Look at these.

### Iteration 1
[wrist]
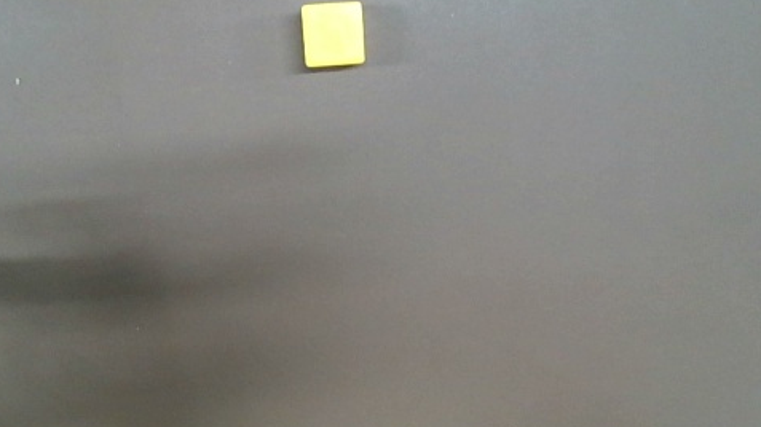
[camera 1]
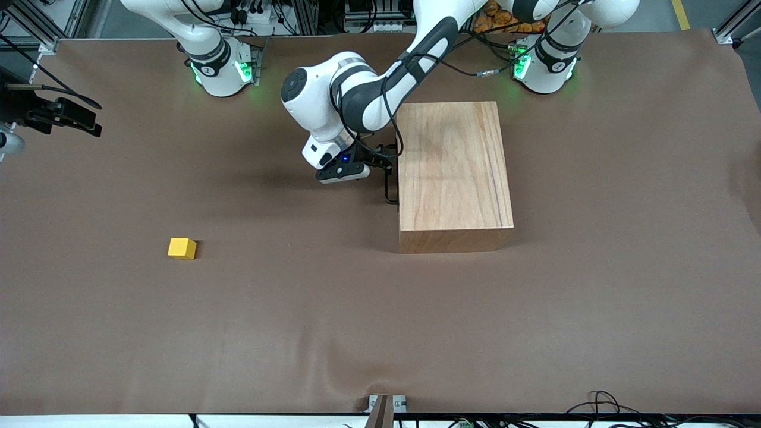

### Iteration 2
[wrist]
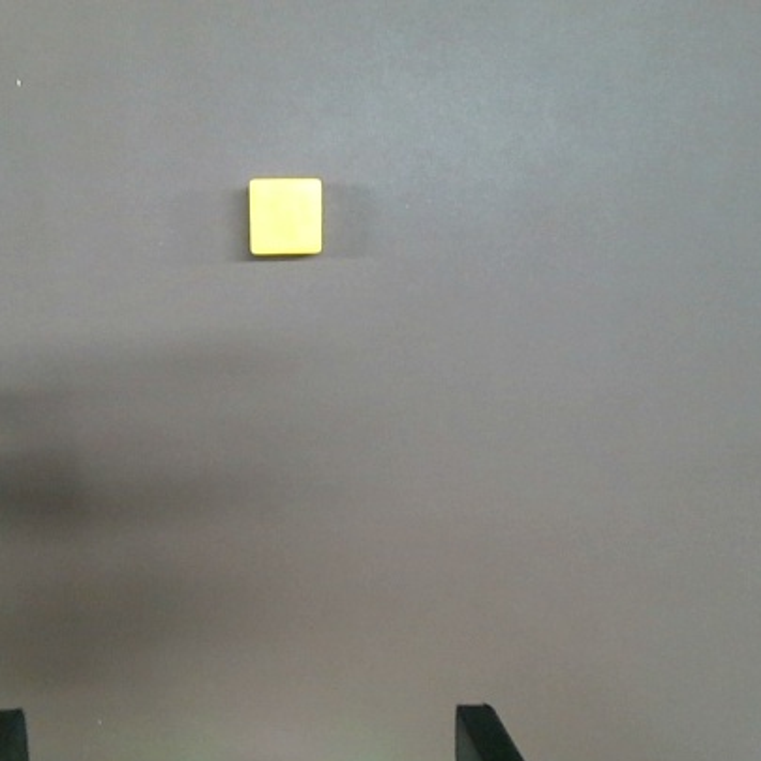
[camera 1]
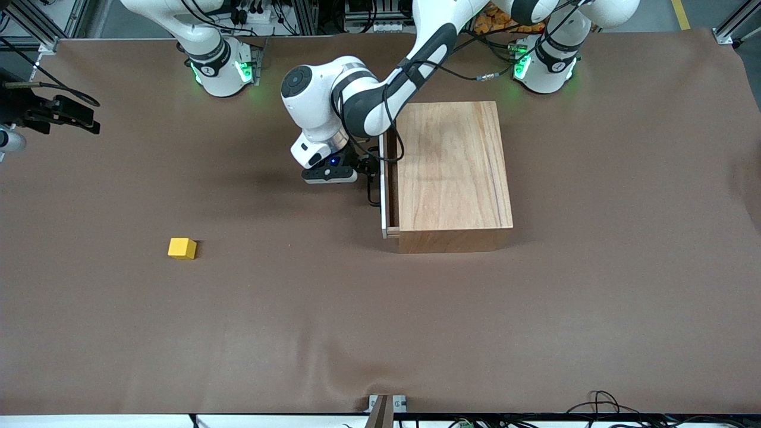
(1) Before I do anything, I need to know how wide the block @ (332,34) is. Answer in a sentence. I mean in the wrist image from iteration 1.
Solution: The block @ (332,34) is approximately 52 millimeters in width.
